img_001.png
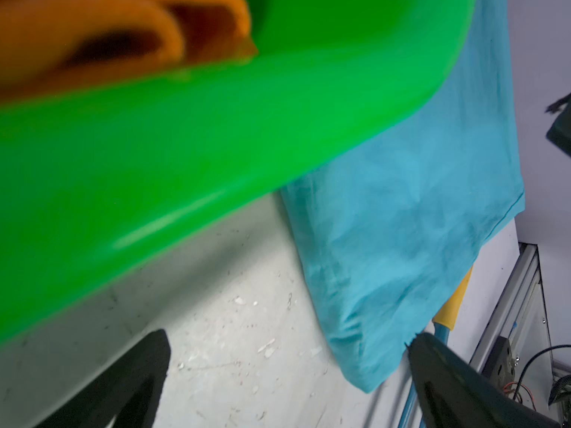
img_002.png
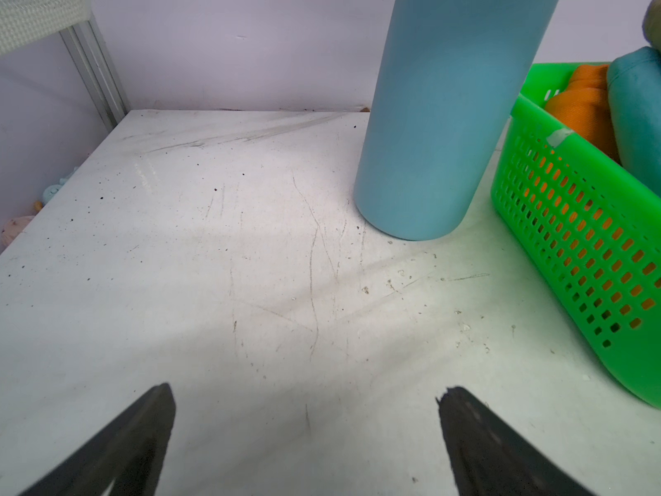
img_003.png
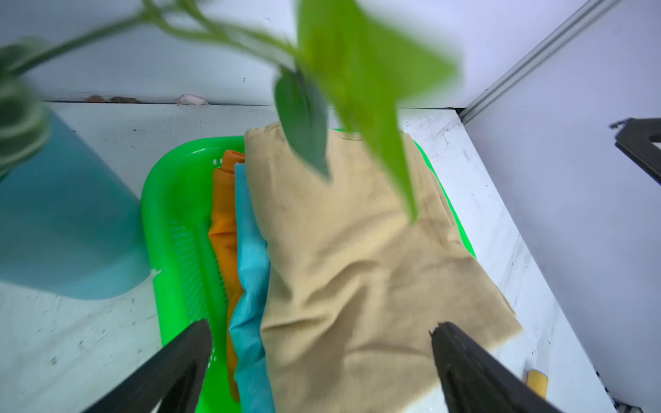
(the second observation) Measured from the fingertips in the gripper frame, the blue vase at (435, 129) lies 3 inches right, 3 inches up and 5 inches forward.
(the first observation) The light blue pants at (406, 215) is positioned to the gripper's right.
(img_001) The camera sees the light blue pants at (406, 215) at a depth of 6 inches.
